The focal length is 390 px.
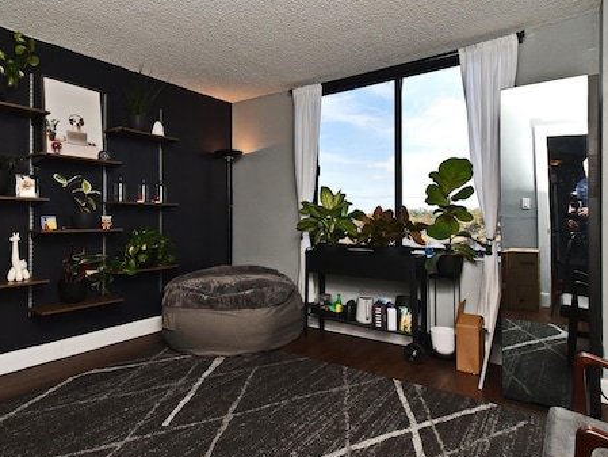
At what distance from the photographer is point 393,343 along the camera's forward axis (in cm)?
360

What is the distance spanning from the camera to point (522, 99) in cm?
255

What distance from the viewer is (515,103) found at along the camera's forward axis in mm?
2574

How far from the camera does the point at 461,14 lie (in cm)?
269

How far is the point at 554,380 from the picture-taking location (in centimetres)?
249

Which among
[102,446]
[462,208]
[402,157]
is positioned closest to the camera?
[102,446]

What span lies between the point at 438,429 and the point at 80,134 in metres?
3.30

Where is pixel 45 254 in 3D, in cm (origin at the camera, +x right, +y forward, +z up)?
(-207, 297, -20)

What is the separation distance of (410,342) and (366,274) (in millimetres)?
690

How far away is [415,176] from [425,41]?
1.13 metres

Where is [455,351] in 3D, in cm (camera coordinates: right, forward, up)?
(117, 314, -96)

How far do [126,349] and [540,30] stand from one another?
13.6 feet

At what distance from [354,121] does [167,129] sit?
193 cm

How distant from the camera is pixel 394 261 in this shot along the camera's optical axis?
3.21 m

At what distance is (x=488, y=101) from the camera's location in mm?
3072

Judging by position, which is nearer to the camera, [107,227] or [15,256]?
[15,256]

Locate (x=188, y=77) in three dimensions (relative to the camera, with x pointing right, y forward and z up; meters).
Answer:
(-1.16, 3.77, 1.51)

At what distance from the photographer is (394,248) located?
330 cm

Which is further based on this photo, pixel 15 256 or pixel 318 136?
pixel 318 136

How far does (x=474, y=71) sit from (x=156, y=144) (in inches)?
116

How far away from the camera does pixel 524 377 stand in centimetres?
256

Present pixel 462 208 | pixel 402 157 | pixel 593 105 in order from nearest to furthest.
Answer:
pixel 593 105, pixel 462 208, pixel 402 157

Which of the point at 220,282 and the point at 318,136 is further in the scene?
the point at 318,136
